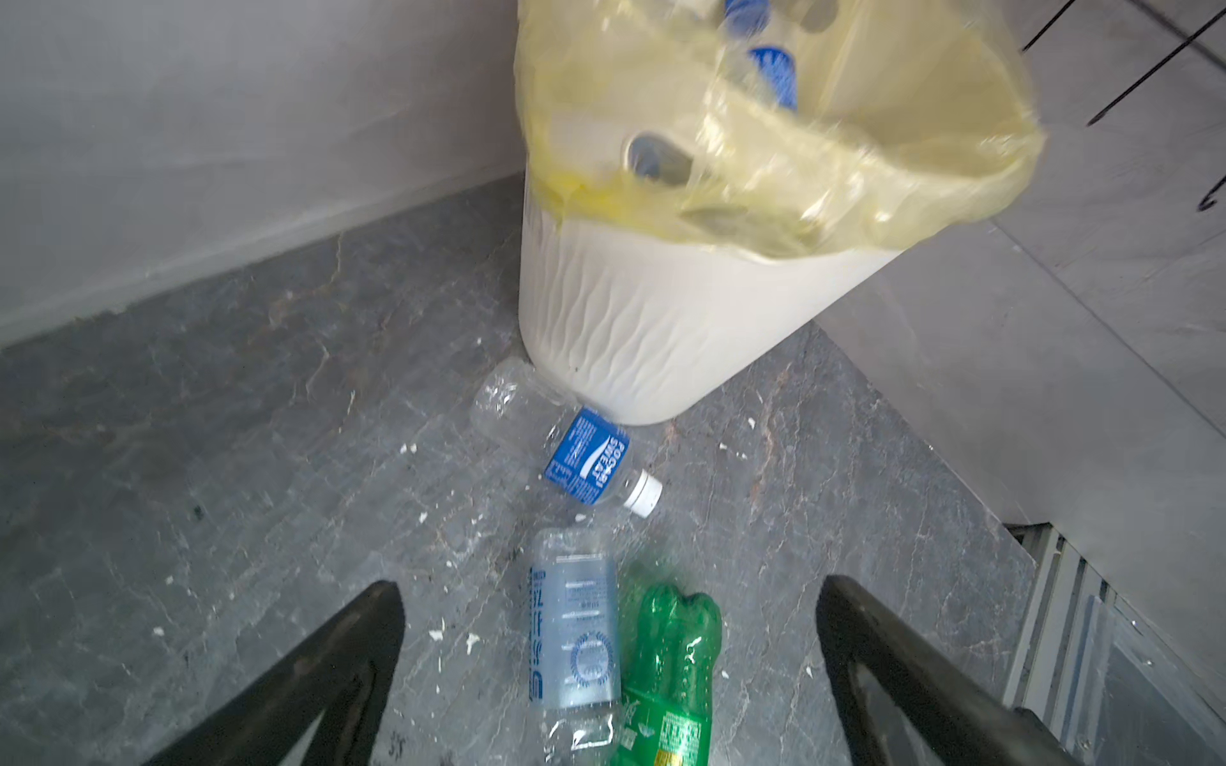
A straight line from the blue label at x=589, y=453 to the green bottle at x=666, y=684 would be 14.9 cm long.
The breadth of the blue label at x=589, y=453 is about 4.5 cm.
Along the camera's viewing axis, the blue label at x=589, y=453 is 32.3 cm out.
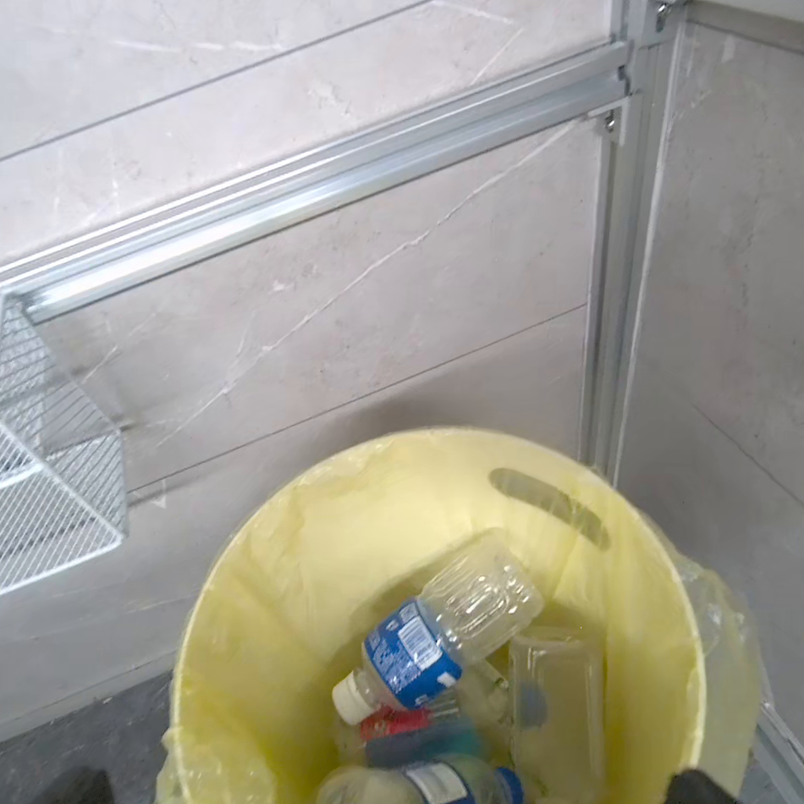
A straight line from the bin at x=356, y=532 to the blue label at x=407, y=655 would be 8.7 cm long.
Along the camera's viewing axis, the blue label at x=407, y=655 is 38.9 cm out.
